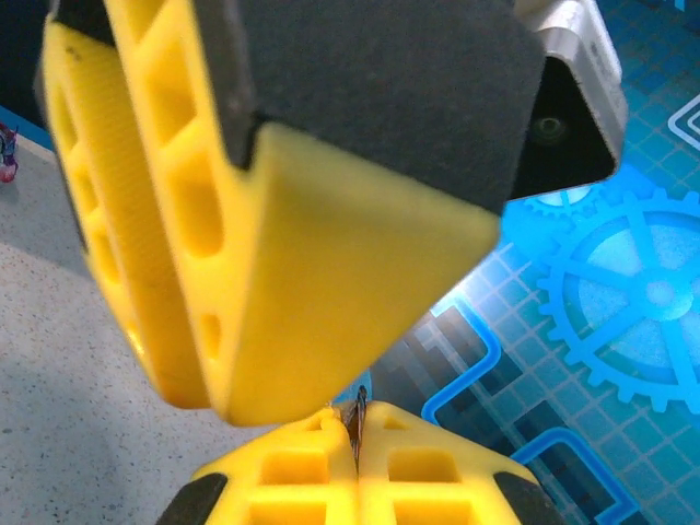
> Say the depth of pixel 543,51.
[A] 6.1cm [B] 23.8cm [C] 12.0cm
A
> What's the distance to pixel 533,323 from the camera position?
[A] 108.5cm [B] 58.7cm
B
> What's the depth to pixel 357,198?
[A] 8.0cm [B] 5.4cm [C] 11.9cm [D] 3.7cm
D
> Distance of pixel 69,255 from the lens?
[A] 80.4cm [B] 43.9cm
B
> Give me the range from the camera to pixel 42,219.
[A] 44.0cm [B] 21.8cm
A
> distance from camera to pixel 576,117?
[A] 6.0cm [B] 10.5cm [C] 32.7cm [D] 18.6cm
B
